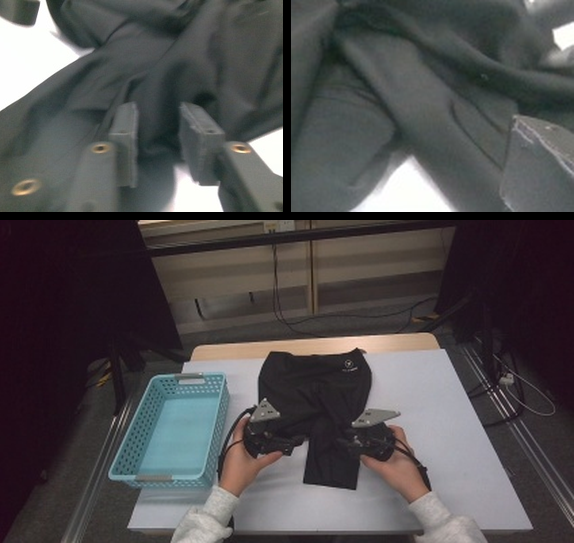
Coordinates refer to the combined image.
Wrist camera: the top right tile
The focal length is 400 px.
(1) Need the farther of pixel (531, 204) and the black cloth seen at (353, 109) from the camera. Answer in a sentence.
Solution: The black cloth seen at (353, 109) is further.
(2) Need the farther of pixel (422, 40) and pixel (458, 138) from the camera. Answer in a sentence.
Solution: Pixel (422, 40) is further.
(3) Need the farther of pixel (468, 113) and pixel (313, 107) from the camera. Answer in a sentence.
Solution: Pixel (468, 113) is further.
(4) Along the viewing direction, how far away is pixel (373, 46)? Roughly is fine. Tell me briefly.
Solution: Maybe 19 cm.
